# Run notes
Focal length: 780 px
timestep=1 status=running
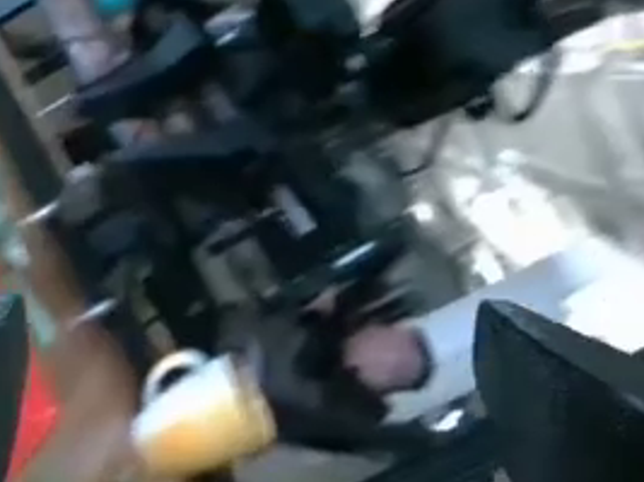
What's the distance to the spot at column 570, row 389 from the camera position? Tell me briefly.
9.1 centimeters from the camera.

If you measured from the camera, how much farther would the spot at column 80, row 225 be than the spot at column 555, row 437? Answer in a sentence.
Depth difference is 64.6 centimeters.

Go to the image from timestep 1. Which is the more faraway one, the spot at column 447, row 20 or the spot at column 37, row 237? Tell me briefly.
Probably the spot at column 37, row 237.

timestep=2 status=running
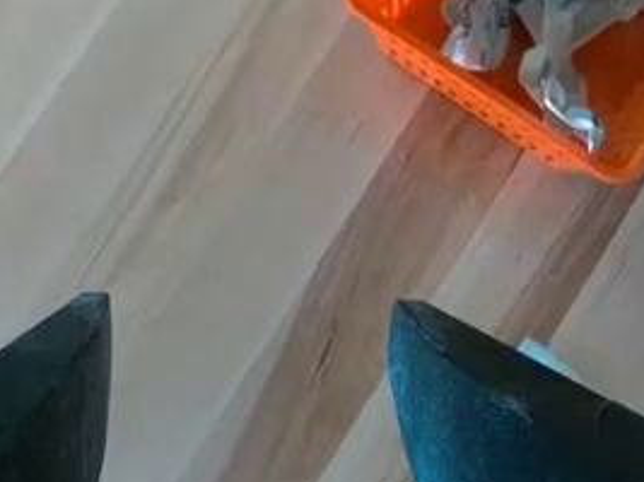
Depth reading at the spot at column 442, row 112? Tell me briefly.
32.6 centimeters, roughly.

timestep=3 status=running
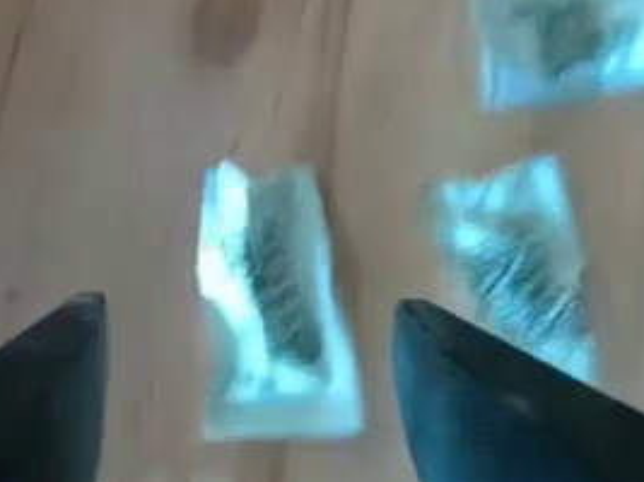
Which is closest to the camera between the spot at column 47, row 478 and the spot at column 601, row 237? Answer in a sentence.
The spot at column 47, row 478 is closer.

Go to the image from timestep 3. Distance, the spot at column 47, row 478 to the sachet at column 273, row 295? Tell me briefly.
Roughly 9.9 centimeters.

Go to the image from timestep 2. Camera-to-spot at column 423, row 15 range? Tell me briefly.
32.9 centimeters from the camera.

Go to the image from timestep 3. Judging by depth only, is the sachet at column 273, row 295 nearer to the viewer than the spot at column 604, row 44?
yes

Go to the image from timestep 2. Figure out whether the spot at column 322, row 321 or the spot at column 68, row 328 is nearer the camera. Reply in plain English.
The spot at column 68, row 328, by the look of it.

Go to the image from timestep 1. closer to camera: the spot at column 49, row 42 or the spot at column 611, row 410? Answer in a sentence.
The nearer one is the spot at column 611, row 410.

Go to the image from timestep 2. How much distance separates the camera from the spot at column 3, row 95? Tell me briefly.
Maybe 32.5 centimeters.

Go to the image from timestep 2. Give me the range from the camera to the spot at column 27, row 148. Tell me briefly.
Estimated at 32.2 centimeters.

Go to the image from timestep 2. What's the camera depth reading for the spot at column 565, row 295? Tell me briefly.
31.6 centimeters.

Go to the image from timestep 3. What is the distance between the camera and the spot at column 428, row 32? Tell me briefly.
Approximately 20.2 centimeters.

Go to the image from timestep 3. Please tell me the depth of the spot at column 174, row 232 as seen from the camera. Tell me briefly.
Somewhere near 17.9 centimeters.

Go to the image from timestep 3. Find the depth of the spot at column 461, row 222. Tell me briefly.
Depth: 19.4 centimeters.

